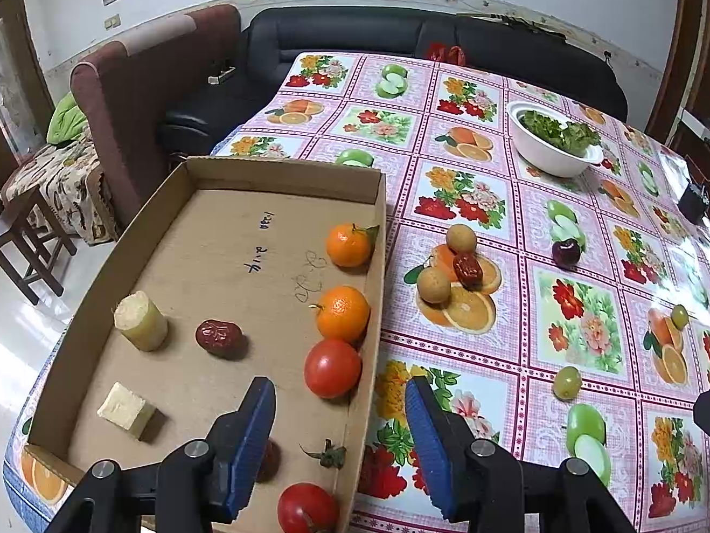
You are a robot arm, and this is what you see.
- Please report the distance between the lens and the red date. No need to be exact.
- The red date sits about 20 centimetres away.
- In the real world, how wide is the red date? No need to be exact.
- Roughly 2 centimetres.
- What's the depth of the cardboard tray in this frame? No need to be exact.
- The depth is 26 centimetres.
- How far are the cardboard tray near x=151, y=226 and the sofa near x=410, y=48 from each other? No need to be exact.
- The distance is about 139 centimetres.
